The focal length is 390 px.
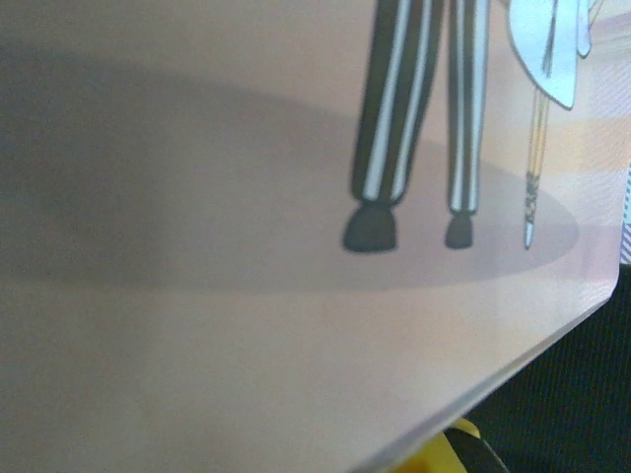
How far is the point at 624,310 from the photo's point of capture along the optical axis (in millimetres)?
409

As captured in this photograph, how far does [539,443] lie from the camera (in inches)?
16.79
